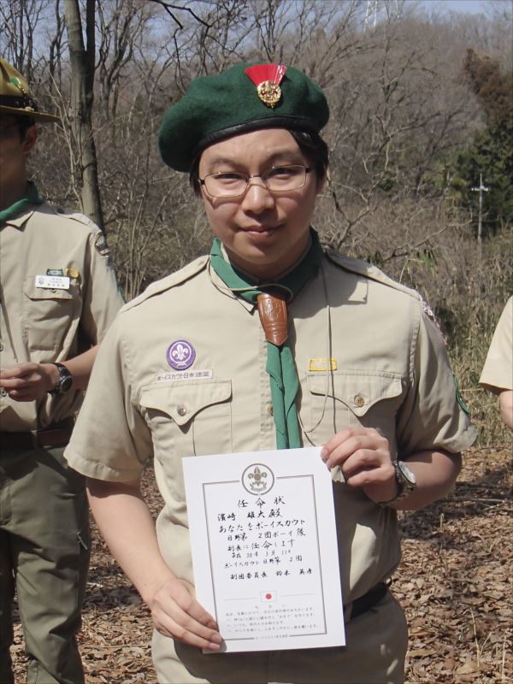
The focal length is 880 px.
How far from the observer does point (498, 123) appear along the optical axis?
25.9 metres

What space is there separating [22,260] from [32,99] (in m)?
0.56

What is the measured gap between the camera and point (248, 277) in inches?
74.5

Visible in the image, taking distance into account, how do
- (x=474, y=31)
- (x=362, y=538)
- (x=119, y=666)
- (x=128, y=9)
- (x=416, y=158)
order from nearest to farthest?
(x=362, y=538) → (x=119, y=666) → (x=128, y=9) → (x=416, y=158) → (x=474, y=31)

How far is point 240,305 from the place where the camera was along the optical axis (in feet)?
6.13

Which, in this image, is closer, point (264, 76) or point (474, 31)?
point (264, 76)

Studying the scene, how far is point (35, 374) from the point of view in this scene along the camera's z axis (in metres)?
2.78

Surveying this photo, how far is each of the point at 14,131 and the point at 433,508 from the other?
4723mm

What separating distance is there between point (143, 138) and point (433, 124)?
23.2m

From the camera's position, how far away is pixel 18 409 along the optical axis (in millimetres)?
2893

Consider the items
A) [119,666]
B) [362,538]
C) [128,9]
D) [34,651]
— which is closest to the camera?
[362,538]

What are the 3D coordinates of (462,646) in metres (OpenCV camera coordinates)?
(1.03, 1.53, 4.41)

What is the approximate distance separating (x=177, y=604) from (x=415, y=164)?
26332 millimetres

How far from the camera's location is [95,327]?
10.2 ft

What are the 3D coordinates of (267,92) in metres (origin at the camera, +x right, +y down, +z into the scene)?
(0.02, -0.50, 1.77)

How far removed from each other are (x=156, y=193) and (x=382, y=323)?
9.92 m

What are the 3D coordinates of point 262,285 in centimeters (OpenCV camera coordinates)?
(1, -12, 185)

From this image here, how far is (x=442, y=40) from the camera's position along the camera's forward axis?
135 feet

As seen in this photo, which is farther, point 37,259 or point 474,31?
point 474,31

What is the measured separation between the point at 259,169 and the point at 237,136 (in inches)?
3.3

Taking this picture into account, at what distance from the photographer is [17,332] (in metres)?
2.96

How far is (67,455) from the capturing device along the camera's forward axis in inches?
79.0

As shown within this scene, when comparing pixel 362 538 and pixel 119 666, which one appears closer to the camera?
pixel 362 538
